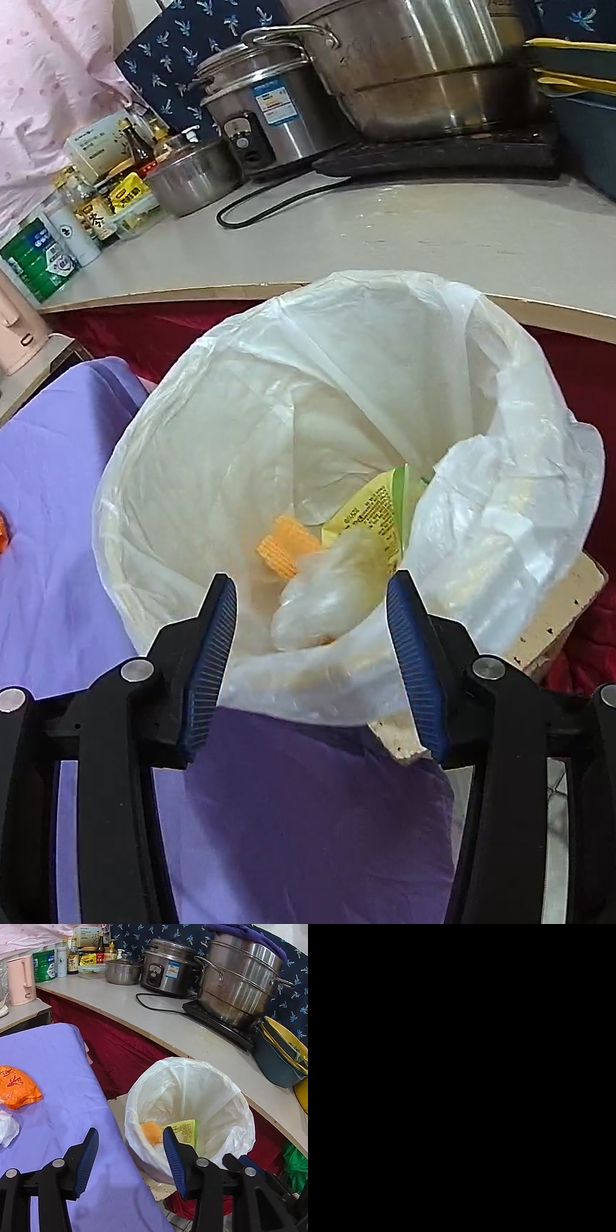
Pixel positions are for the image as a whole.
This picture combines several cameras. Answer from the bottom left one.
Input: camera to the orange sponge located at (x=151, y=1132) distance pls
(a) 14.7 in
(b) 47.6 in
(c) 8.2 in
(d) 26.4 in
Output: a
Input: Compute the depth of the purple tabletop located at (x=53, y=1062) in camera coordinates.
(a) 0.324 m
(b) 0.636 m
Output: a
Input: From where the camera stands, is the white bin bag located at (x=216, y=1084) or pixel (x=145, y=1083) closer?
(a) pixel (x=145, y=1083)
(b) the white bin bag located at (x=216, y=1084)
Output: a
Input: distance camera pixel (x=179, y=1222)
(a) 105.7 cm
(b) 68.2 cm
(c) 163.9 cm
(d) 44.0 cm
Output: b
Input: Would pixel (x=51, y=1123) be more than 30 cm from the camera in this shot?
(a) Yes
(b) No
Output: b
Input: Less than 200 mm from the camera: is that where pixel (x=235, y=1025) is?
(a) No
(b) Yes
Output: a
